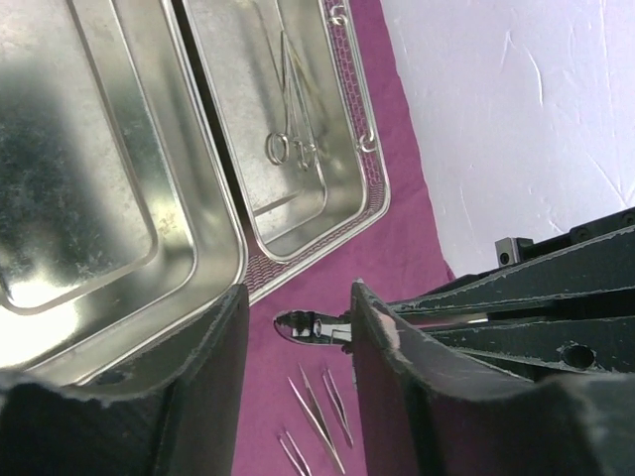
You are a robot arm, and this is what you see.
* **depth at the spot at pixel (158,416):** 5.1 cm.
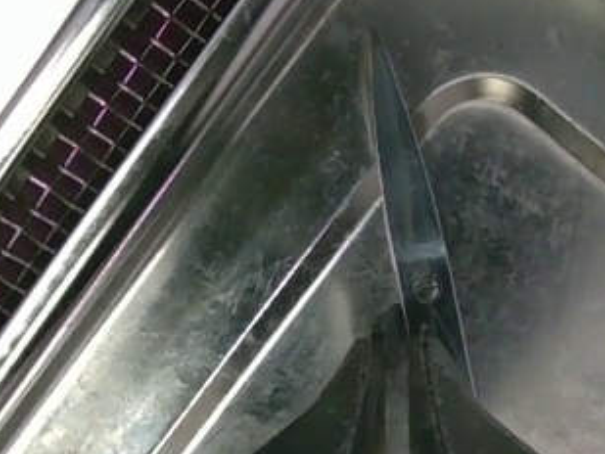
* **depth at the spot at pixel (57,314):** 11.9 cm.
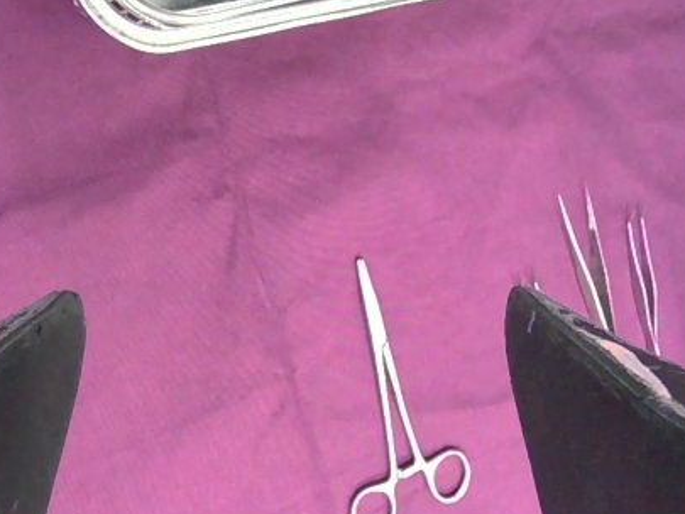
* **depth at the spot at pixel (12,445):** 11.0 cm.
